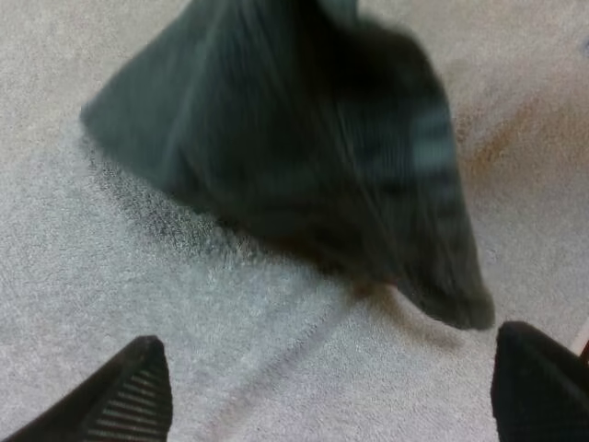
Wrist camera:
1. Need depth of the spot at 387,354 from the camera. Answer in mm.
354
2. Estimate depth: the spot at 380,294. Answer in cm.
37.4
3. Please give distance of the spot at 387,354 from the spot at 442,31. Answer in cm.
30.3
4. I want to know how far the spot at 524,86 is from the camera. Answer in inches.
18.8
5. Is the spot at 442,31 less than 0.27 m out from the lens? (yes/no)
No
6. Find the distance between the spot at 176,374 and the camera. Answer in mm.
337
